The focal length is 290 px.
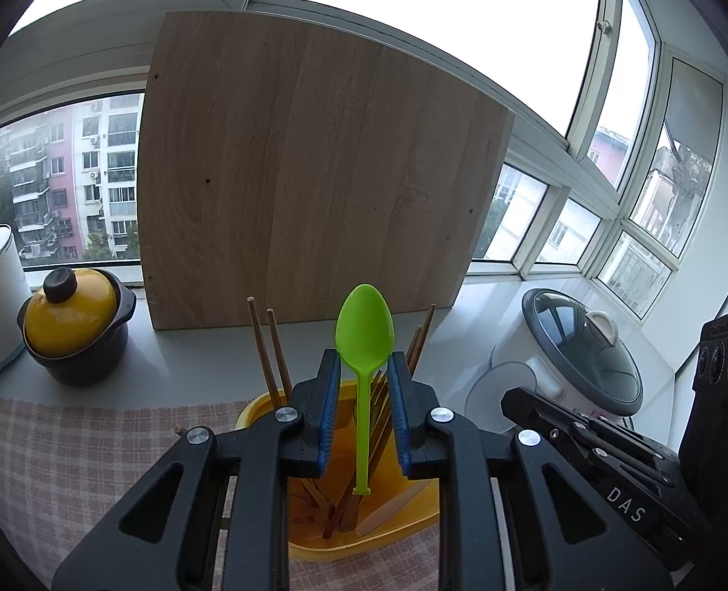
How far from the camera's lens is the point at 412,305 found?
53.5 cm

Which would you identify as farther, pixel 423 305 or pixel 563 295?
pixel 423 305

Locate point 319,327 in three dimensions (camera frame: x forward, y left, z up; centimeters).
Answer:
(44.5, 6.9, -5.0)

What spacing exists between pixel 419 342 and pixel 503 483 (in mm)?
149

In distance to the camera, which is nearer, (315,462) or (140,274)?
(315,462)

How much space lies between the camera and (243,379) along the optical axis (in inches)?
12.95

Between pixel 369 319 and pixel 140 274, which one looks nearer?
pixel 369 319

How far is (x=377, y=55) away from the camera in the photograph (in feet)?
0.872

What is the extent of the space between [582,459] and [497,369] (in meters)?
0.075

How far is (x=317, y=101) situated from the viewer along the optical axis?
0.276 m

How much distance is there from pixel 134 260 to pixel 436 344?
55.2 cm

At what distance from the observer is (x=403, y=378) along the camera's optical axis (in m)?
0.100

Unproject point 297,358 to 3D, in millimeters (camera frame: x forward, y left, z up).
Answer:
(384, 91, -87)

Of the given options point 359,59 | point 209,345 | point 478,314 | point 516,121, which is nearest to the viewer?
point 359,59

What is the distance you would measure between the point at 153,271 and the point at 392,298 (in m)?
0.380

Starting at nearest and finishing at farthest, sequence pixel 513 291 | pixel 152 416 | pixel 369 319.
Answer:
pixel 369 319 → pixel 152 416 → pixel 513 291

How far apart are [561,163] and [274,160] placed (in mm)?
699

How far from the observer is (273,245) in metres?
0.354

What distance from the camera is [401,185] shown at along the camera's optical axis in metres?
0.386

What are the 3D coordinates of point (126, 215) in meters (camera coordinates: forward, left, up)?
(0.339, 0.385, 0.126)

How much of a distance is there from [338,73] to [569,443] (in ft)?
1.276

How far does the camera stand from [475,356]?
487mm

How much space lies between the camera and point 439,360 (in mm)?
457
